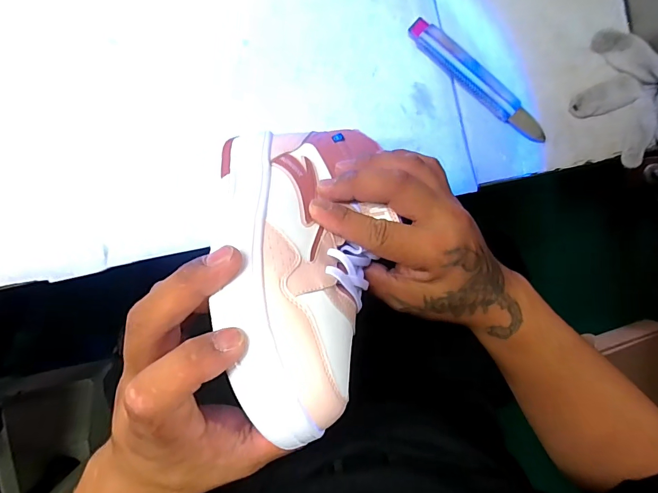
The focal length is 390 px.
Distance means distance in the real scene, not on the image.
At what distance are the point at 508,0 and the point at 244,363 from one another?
408 millimetres

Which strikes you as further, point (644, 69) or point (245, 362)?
point (644, 69)

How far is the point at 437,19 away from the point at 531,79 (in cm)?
11.0

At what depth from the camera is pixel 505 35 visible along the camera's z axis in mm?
370

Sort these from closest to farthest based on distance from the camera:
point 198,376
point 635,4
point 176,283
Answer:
point 198,376
point 176,283
point 635,4

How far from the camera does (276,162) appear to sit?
11.07 inches

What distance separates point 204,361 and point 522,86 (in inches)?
14.82

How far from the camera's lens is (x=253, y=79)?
37.3 centimetres

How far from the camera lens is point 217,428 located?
223 millimetres

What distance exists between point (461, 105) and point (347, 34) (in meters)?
0.128

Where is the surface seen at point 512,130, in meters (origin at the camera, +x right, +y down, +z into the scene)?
(0.182, -0.115, 0.370)

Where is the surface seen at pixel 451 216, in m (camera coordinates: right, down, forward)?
(0.081, -0.020, 0.249)

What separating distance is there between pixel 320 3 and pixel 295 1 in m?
0.024

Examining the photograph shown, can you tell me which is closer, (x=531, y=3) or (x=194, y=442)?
(x=194, y=442)

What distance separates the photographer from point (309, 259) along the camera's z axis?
227mm

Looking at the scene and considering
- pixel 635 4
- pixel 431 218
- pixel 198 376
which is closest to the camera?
pixel 198 376

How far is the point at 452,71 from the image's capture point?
0.363 m

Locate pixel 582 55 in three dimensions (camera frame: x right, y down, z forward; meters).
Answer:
(0.255, -0.193, 0.369)

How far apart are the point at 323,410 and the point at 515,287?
17.7 cm

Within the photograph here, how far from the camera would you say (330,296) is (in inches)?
8.59

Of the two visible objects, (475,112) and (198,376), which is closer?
(198,376)

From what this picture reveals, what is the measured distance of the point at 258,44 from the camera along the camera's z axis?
372mm

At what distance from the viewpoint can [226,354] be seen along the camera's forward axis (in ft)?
0.579
